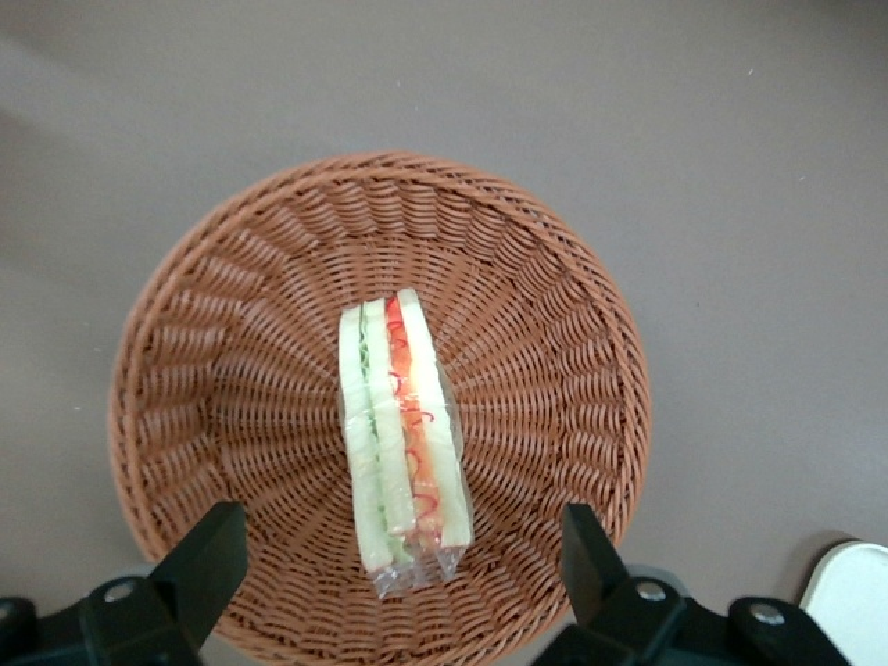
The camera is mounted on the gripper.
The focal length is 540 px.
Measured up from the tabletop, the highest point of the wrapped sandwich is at 4.8 inches.
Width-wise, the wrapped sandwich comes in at 2.0 inches.
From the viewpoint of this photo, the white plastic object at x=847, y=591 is 14.6 inches away.
